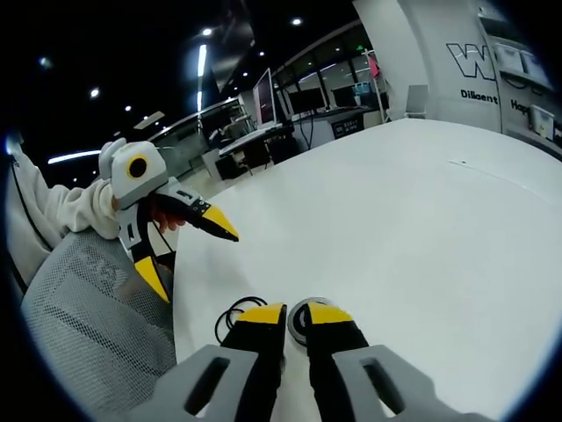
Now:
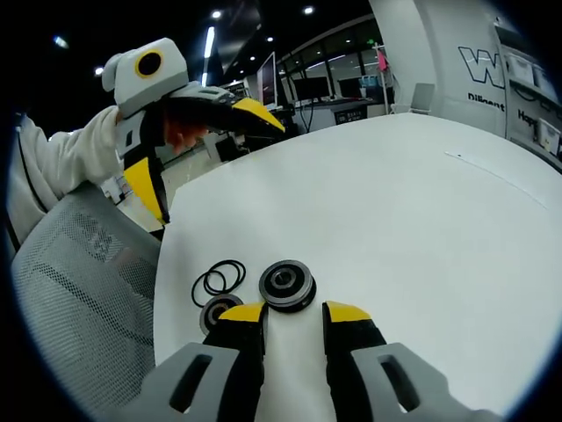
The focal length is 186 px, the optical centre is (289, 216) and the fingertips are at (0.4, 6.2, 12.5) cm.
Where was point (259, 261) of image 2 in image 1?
[275, 293]
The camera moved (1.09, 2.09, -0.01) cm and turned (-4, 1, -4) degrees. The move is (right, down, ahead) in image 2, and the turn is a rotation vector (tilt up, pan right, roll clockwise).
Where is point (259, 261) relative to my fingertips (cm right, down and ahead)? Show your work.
In image 1: (275, 293)
Lens distortion: too large to triangulate
Estimated depth ≈ 18.2 cm
Right of the camera ≈ -3.0 cm
Down from the camera ≈ 4.6 cm
From the fingertips = (right, down, depth) − fingertips = (-3.0, 4.6, 18.2) − (0.4, 6.2, 12.5) = (-3.4, -1.6, 5.7) cm
Is that point where the fingertips would close? no
